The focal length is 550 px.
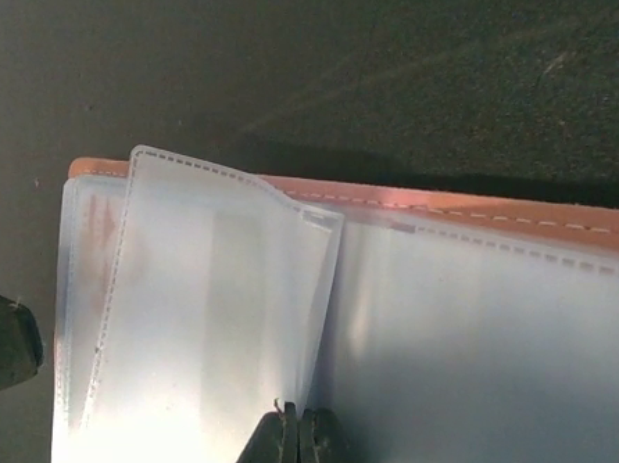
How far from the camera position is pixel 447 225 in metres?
0.079

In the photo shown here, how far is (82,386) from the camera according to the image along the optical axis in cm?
12.4

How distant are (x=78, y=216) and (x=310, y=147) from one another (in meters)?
0.062

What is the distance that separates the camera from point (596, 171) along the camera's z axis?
0.073 metres

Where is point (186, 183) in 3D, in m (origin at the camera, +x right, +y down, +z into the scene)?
(-0.024, -0.009, 0.105)

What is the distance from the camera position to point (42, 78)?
16.2 cm

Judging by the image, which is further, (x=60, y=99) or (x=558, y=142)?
(x=60, y=99)

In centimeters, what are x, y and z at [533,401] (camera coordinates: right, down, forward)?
(2.9, 2.2, 7.0)

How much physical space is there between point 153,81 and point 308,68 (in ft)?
0.153

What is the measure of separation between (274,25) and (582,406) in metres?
0.083

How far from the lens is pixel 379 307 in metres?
0.084

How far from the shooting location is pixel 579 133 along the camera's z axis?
0.243ft

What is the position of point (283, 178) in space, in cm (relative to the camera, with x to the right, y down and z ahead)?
(-0.5, -1.0, 10.1)

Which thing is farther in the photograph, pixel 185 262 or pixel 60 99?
pixel 60 99

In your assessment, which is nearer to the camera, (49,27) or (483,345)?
(483,345)

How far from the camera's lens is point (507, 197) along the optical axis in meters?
0.080

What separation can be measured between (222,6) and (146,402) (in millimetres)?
85

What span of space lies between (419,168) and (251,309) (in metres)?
0.038

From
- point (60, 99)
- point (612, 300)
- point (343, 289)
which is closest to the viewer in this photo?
point (612, 300)

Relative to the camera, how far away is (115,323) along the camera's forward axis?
11.8 cm

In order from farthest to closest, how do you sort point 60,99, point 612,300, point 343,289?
point 60,99 > point 343,289 > point 612,300

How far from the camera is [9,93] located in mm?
176
